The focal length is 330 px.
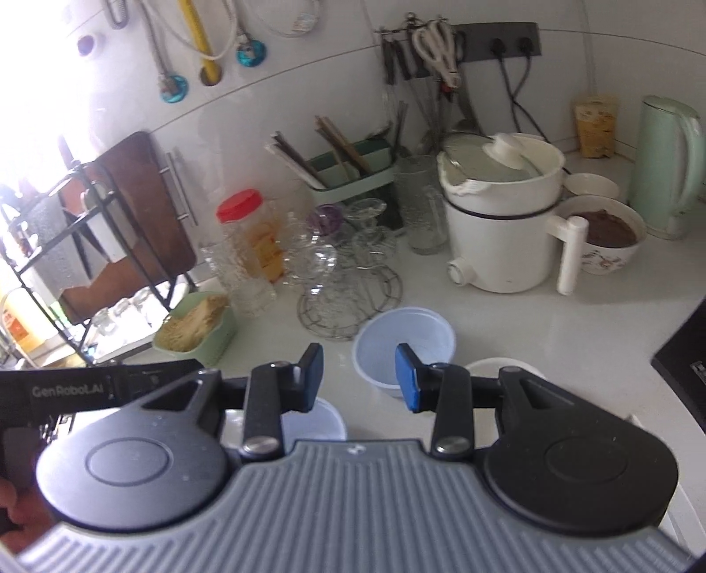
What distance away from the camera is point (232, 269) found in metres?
0.505

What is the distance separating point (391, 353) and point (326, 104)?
0.445 meters

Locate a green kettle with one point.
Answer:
(669, 167)

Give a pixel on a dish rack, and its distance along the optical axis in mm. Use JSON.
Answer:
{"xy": [94, 211], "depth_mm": 384}

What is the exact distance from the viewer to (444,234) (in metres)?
0.464

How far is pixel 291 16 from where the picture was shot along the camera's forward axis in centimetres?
42.9

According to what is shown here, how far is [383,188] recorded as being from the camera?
545 millimetres

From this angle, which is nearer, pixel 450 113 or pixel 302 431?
pixel 302 431

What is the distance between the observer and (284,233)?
557mm

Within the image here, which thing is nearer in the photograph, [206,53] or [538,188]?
[538,188]

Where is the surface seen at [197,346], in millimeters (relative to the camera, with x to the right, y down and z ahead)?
(-246, 112, 448)

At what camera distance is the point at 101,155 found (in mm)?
447

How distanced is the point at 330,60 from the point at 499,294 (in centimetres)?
48.8

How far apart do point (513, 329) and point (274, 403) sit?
377 mm

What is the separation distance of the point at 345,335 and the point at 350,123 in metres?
0.387

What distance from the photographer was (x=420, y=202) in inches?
18.82

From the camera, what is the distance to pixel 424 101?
20.52 inches

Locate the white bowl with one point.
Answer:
(483, 369)

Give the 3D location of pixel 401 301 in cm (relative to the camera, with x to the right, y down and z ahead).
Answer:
(6.4, 4.1, 47.2)

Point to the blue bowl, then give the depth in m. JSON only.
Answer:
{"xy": [379, 345], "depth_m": 0.390}

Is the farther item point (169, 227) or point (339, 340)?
point (169, 227)
